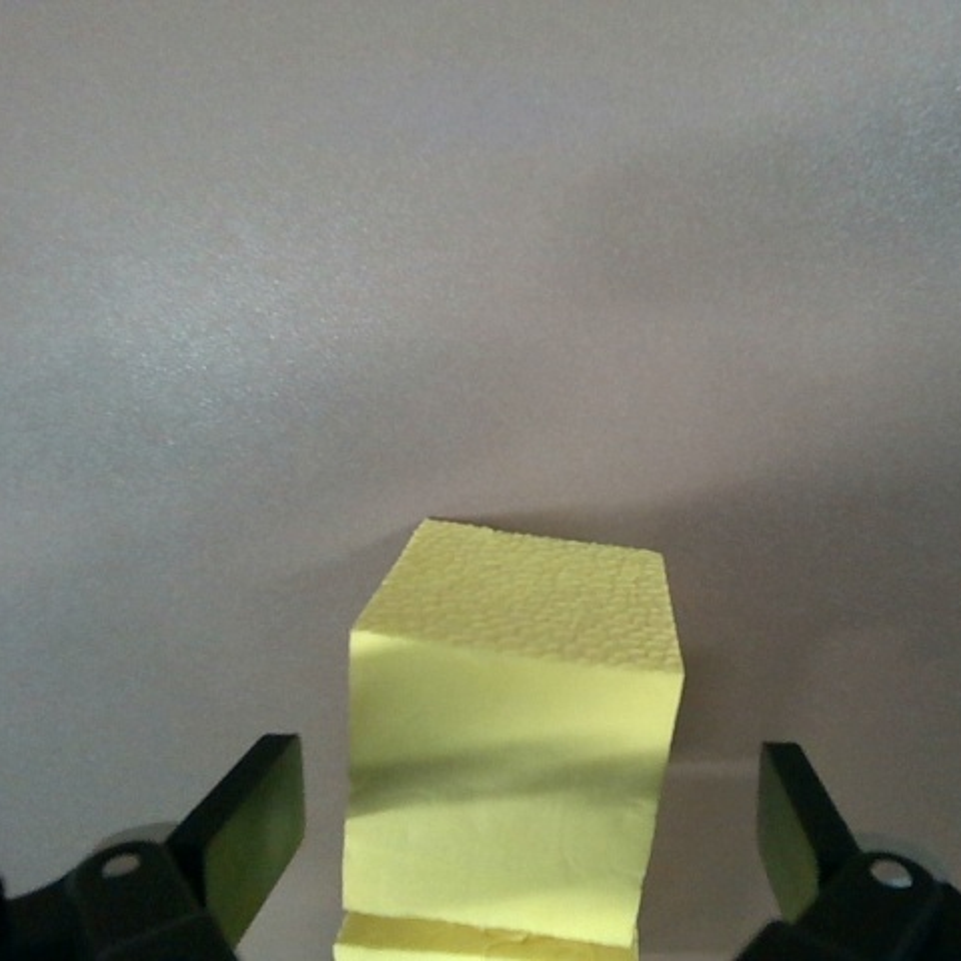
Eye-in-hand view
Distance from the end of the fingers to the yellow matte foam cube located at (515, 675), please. I estimate 1.5 in.
